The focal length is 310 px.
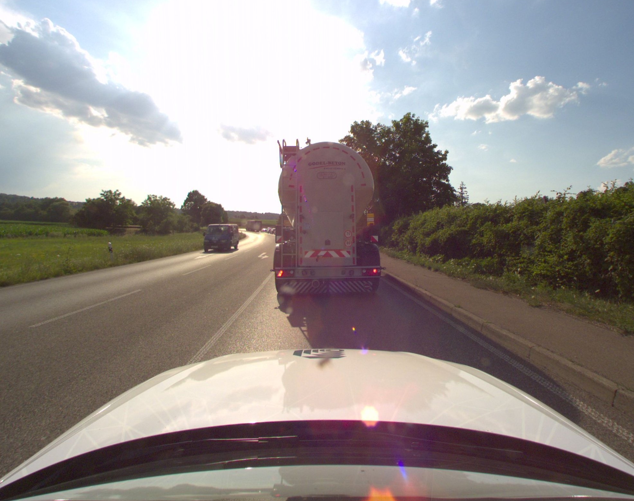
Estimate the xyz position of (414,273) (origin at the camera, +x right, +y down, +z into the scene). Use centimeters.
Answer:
(320, 73, 1044)

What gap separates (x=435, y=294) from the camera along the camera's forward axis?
22.7 ft

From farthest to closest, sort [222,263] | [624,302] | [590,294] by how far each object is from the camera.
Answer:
[222,263]
[590,294]
[624,302]

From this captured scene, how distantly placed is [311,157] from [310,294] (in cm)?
328

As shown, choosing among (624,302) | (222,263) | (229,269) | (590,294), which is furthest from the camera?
(222,263)

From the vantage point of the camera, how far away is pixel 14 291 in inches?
322

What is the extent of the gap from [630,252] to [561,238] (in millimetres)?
1689

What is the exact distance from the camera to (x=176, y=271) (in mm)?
12261

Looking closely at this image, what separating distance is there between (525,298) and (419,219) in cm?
1085

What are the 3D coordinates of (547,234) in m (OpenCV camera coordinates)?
(5.40, -0.39, 7.38)

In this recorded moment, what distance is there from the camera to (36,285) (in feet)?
29.9

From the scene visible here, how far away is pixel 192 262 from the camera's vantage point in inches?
624

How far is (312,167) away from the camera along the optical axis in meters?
7.40

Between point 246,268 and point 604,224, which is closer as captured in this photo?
point 604,224

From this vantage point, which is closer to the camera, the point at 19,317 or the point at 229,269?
the point at 19,317

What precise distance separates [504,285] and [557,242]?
1.58m

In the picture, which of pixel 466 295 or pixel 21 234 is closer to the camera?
pixel 466 295

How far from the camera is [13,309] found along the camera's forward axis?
20.5ft

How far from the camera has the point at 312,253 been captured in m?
7.24

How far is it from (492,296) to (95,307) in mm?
8180

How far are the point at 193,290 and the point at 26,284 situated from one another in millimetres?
5312

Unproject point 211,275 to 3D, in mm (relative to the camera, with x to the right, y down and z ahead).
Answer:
(-3778, 842, 11140)

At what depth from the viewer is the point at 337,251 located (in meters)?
7.22
